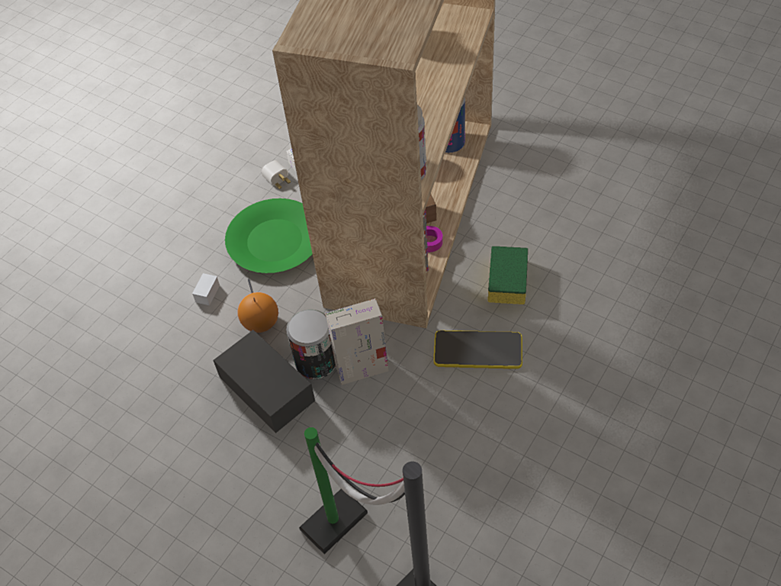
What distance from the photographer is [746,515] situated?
57.64 inches

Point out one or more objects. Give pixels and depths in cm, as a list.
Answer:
- can [311,344]: 157.0 cm
- box [265,381]: 159.4 cm

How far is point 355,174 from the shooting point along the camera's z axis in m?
1.431

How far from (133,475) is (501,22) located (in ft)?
4.253

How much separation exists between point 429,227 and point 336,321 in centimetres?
36.3

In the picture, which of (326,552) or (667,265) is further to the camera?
(667,265)

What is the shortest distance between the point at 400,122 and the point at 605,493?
2.154 ft

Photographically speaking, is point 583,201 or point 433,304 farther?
point 583,201

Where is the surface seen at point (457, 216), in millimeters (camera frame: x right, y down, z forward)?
(127, -146, 1841)

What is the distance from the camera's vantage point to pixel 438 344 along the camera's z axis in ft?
5.491

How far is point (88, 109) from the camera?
2106mm

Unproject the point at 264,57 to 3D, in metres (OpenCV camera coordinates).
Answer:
(-0.284, -0.530, 2.175)

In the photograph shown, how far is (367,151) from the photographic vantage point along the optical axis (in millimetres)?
1385

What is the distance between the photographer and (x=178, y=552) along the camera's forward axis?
1483 millimetres

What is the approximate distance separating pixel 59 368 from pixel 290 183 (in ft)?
1.876

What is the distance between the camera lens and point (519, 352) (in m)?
1.654

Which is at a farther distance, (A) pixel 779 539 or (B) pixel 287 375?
(B) pixel 287 375

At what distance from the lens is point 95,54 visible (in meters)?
2.218
